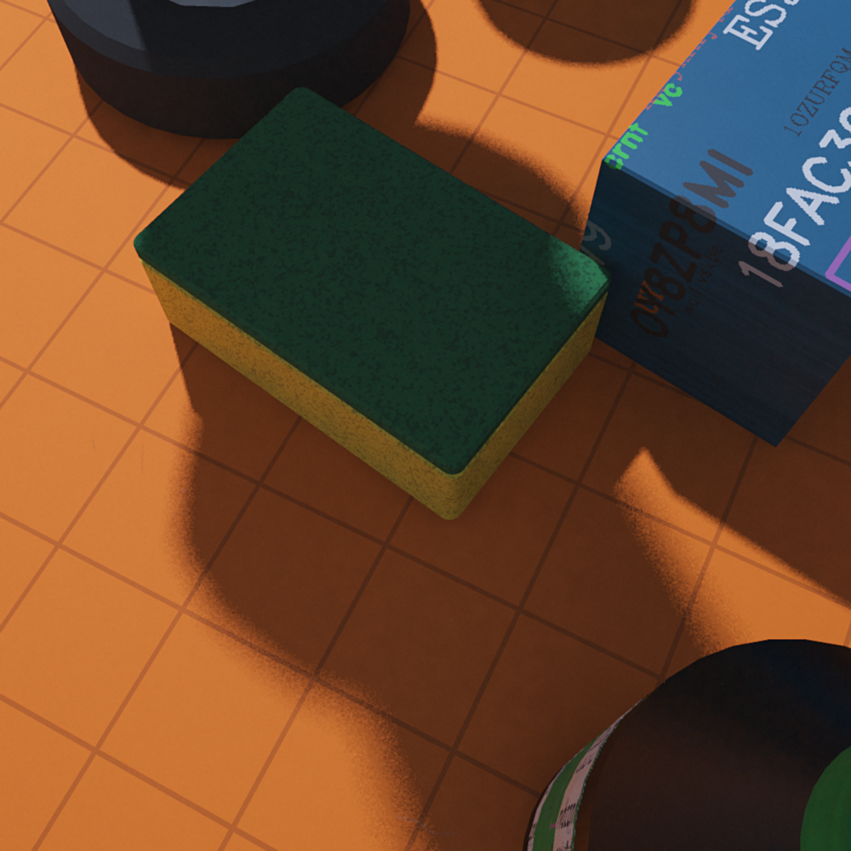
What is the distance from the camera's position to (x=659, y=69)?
34.1 cm

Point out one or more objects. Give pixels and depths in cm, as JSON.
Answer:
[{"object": "sponge", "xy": [375, 295], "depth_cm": 25.5}]

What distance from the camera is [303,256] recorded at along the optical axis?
0.260 metres

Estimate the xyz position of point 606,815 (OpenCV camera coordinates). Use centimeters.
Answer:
(2.5, 5.5, 13.6)

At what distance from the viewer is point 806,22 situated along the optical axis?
0.819ft

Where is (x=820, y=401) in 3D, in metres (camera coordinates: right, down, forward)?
(0.116, -0.007, 0.287)

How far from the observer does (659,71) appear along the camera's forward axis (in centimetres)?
34.1

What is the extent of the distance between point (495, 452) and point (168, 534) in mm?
93

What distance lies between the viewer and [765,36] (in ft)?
0.813

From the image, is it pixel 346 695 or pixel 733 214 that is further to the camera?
pixel 346 695

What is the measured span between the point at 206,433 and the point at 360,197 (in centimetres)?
8.1

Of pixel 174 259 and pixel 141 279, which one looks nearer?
pixel 174 259

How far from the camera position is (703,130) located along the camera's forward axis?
0.235 metres

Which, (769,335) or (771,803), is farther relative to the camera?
(769,335)

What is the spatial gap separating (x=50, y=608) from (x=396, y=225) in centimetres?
13.9

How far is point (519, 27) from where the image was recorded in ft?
1.148

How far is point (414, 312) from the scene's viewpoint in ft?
0.830

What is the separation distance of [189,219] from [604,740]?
17.7cm
